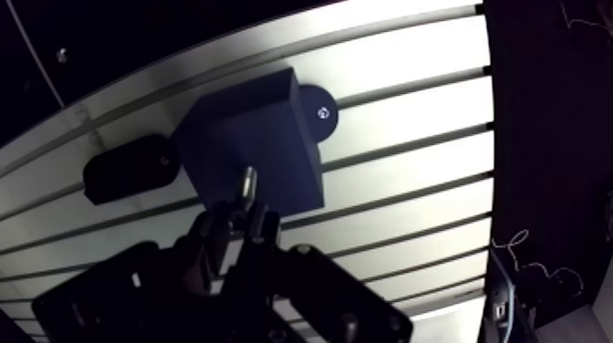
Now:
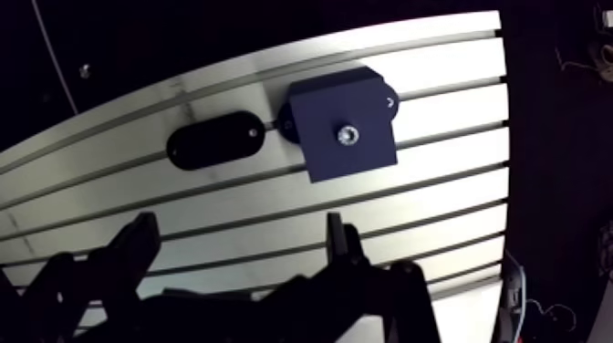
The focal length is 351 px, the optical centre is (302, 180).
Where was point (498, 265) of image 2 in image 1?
[481, 280]
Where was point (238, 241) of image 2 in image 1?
hidden
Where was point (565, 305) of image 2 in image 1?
[571, 269]
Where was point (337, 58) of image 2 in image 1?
[257, 60]
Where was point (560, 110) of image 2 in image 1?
[566, 70]
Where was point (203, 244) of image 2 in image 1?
hidden
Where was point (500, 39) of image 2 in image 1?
[482, 17]
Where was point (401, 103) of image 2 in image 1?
[343, 111]
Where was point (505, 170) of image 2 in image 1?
[489, 180]
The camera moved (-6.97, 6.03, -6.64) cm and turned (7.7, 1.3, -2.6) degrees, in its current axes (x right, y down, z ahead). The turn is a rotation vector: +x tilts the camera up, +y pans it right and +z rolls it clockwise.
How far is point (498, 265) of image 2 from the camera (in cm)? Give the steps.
Same point in image 1: (481, 280)
Lens distortion: too large to triangulate
Depth by eye ≈ 42.3 cm
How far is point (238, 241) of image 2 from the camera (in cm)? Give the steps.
Same point in image 1: hidden, so can't triangulate
Depth by eye ≈ 39.7 cm
